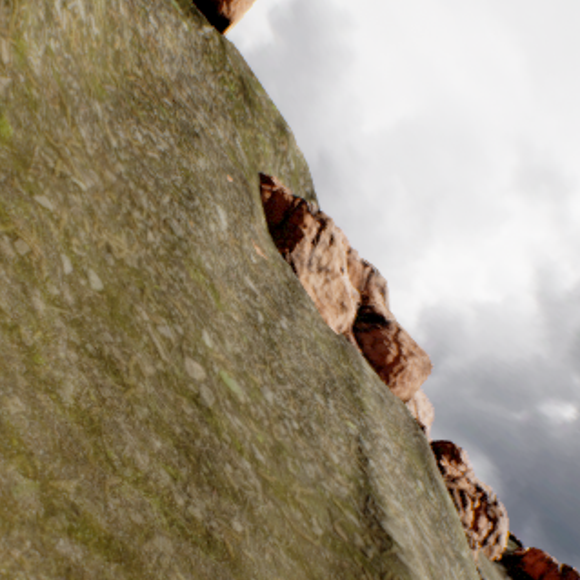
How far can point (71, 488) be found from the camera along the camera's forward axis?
13876 millimetres

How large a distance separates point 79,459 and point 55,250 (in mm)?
9125

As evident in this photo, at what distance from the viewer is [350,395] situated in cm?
4125

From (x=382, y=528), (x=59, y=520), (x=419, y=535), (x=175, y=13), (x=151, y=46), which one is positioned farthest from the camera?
(x=175, y=13)

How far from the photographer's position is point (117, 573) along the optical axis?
42.2ft

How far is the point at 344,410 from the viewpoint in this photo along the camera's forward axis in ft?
123

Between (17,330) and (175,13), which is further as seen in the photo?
(175,13)

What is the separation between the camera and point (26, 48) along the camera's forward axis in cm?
2591

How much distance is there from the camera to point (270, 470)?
78.5 ft

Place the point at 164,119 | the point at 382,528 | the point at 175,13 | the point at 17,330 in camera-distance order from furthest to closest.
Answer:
1. the point at 175,13
2. the point at 164,119
3. the point at 382,528
4. the point at 17,330

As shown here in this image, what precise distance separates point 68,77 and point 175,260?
10343mm

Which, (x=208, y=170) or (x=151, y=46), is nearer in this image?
(x=208, y=170)

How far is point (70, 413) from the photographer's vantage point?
1597cm

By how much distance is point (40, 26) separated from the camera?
1096 inches

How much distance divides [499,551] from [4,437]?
182 ft

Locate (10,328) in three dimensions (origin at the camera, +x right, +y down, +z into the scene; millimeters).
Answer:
(-8168, 1103, 16053)

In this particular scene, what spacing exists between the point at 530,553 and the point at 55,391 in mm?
60402

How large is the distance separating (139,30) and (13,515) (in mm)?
44147

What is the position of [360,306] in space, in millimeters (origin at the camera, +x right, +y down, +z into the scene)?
(6566, 2114, 59278)

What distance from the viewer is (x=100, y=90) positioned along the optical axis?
34.6 meters

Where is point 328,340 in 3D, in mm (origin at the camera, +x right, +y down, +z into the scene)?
(2800, 4348, 47033)

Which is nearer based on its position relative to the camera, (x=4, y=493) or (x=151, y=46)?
(x=4, y=493)

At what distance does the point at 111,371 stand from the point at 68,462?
5.20 metres
